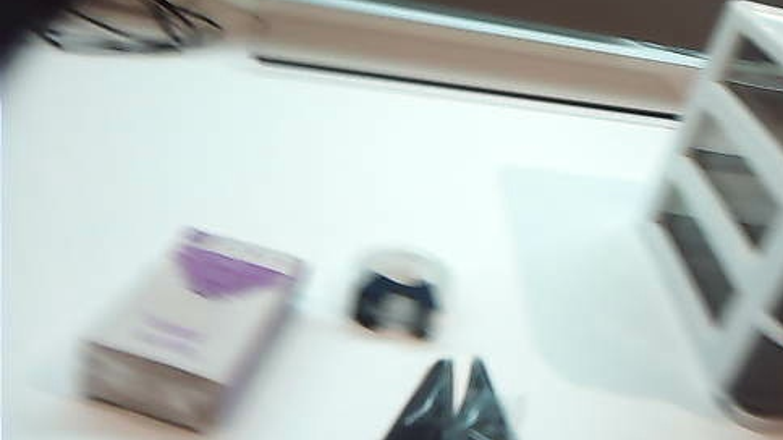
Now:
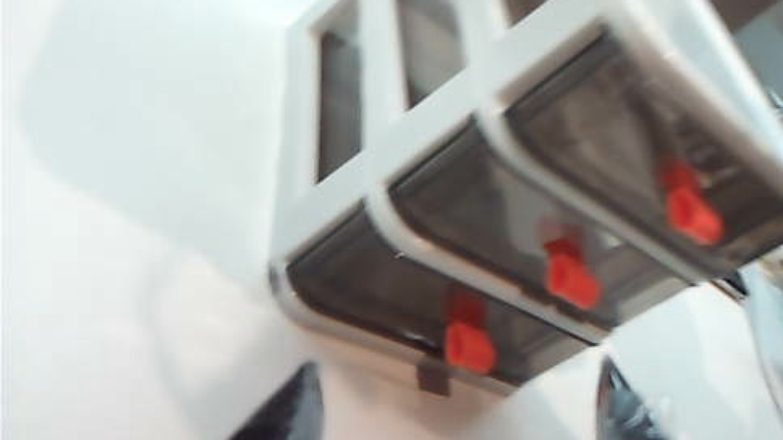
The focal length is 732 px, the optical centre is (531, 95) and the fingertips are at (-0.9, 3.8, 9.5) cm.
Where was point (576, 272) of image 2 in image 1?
out of view
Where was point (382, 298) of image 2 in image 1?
out of view
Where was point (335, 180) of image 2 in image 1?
[728, 319]
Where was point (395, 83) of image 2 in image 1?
[736, 234]
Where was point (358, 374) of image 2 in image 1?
out of view
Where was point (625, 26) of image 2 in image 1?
out of view
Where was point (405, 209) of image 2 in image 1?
out of view
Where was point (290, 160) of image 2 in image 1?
[689, 316]
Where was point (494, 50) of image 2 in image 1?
out of view
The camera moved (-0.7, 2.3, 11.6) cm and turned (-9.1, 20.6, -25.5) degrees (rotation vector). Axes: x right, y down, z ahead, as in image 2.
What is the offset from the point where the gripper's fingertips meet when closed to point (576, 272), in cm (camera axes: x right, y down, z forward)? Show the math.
In image 1: out of view, so can't triangulate
Depth ≈ 24.9 cm
Right of the camera = (x - centre x) × depth / focal length = (576 - 531) × 24.9 / 732 = 1.5 cm
Down from the camera = (y - centre y) × depth / focal length = (272 - 95) × 24.9 / 732 = 6.0 cm
Offset = (right, down, depth) - fingertips = (1.5, 6.0, 24.9) - (-0.9, 3.8, 9.5) = (2.4, 2.2, 15.4) cm
If I closed now, would that point be between the fingertips? no
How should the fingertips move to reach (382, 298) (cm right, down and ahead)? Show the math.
In image 1: out of view, so can't triangulate
Depth ≈ 25.4 cm
Right of the camera = (x - centre x) × depth / focal length = (382 - 531) × 25.4 / 732 = -5.2 cm
Down from the camera = (y - centre y) × depth / focal length = (298 - 95) × 25.4 / 732 = 7.0 cm
Offset = (right, down, depth) - fingertips = (-5.2, 7.0, 25.4) - (-0.9, 3.8, 9.5) = (-4.3, 3.2, 15.9) cm
If I closed now, would that point be between the fingertips? no
